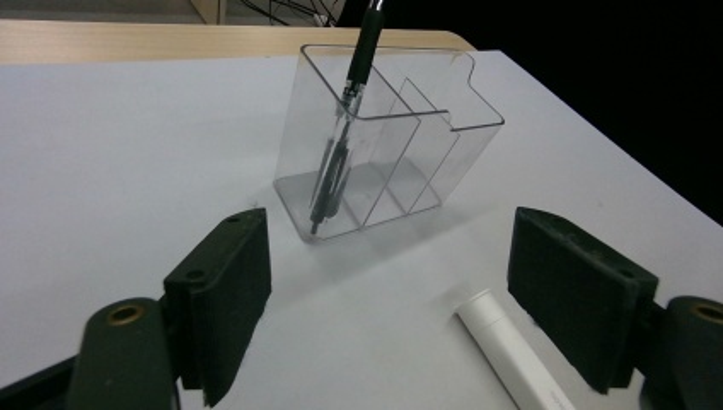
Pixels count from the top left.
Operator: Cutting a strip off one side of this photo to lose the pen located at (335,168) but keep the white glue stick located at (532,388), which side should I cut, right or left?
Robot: left
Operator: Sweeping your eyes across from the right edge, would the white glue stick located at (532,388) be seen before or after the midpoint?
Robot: before
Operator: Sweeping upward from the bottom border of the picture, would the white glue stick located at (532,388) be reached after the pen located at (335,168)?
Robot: no
